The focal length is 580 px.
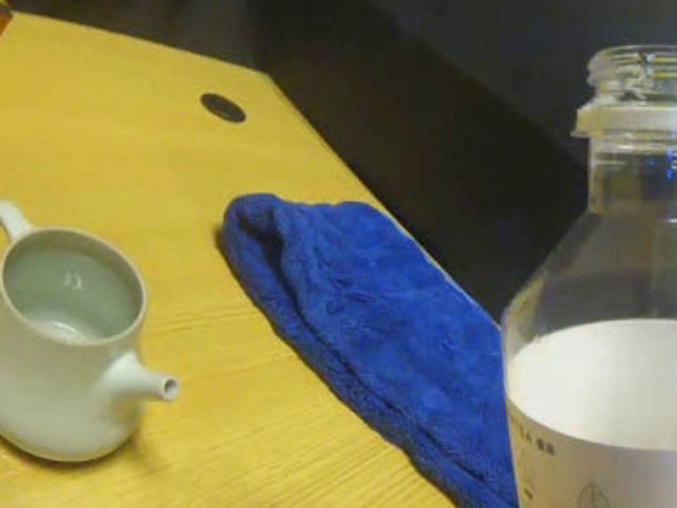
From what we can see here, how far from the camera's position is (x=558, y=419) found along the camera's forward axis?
0.079 m

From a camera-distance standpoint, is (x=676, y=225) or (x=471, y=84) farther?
(x=471, y=84)

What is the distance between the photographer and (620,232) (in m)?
0.081

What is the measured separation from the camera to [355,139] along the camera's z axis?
64.4 centimetres

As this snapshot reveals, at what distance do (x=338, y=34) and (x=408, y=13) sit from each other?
3.45 inches

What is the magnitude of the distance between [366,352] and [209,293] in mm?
121

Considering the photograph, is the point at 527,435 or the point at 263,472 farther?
the point at 263,472

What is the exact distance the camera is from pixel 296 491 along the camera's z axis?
0.889 feet

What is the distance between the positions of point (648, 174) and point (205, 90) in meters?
0.675

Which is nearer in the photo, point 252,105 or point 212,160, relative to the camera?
point 212,160

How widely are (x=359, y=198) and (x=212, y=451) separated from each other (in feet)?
1.303

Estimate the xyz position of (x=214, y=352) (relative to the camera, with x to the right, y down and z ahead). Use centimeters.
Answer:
(-8.1, 6.2, 33.8)

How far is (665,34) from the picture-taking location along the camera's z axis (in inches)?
16.26

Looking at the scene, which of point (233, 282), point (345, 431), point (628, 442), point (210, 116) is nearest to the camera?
point (628, 442)

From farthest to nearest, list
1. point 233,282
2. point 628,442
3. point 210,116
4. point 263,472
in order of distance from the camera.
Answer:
point 210,116 → point 233,282 → point 263,472 → point 628,442

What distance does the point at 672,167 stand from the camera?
0.245 feet

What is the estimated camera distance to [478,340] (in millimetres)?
429

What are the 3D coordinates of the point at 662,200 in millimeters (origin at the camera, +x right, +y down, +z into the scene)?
(50, -10, 77)

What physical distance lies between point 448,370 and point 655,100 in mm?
327

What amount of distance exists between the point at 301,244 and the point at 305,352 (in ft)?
0.319

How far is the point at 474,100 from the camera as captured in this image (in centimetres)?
54.3

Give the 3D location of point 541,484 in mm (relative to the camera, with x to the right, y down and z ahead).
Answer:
(32, 45, 85)

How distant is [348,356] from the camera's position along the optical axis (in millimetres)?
354
